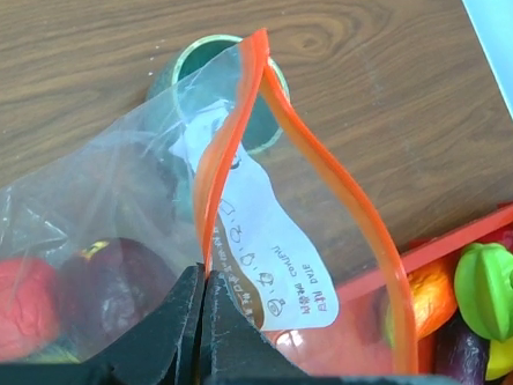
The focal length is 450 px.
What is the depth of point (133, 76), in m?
0.39
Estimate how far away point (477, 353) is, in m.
0.42
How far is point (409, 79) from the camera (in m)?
0.51
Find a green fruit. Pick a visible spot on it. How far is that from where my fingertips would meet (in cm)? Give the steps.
Where the fingertips would meet: at (206, 278), depth: about 14.8 cm
Green fruit: at (490, 289), depth: about 38.0 cm
Forward = object depth - fingertip depth = 38.0 - 14.8 = 23.2 cm
Right of the fingertips: about 22.9 cm
Down from the fingertips: about 4.9 cm
Total distance = sqrt(forward^2 + right^2 + down^2) = sqrt(23.2^2 + 22.9^2 + 4.9^2) = 33.0 cm
